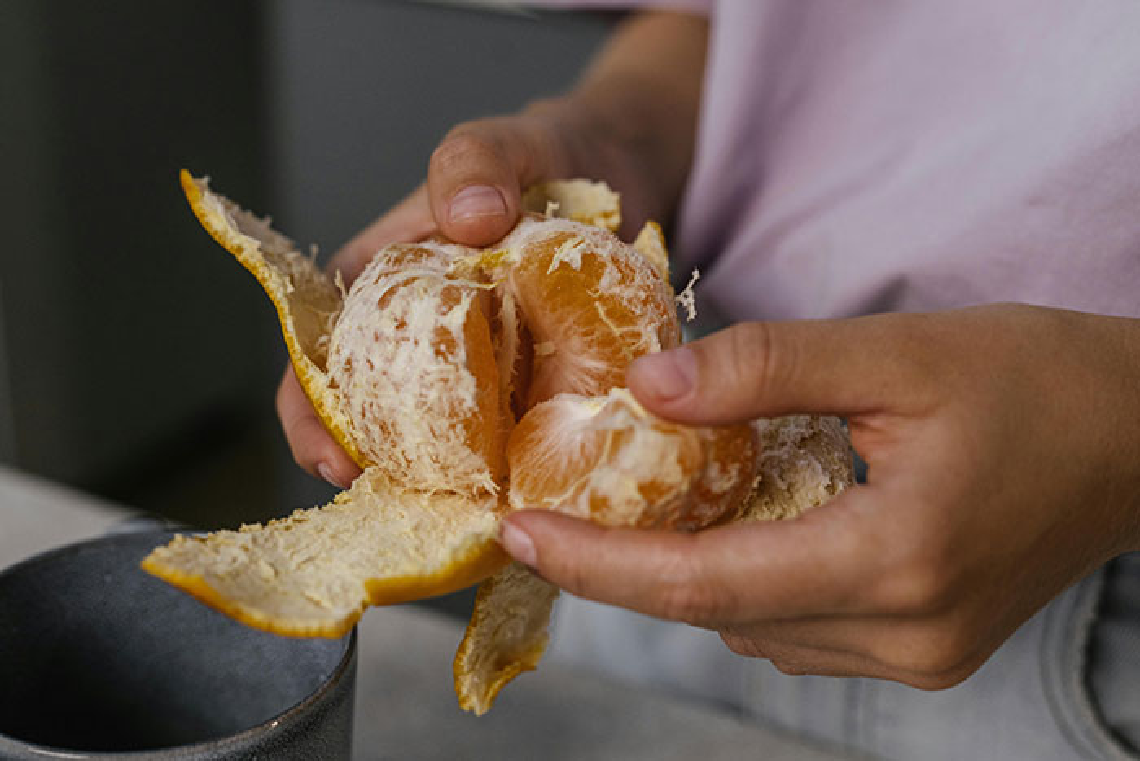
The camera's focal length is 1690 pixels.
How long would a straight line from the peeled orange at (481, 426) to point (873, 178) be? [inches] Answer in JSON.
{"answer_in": 6.6}

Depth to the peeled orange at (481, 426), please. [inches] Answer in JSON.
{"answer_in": 13.1}

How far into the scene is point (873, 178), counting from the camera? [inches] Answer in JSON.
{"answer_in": 17.8}

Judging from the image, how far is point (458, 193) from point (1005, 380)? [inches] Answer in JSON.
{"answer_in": 5.0}

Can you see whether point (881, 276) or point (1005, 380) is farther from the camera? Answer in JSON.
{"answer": "point (881, 276)"}

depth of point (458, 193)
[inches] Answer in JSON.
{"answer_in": 14.6}

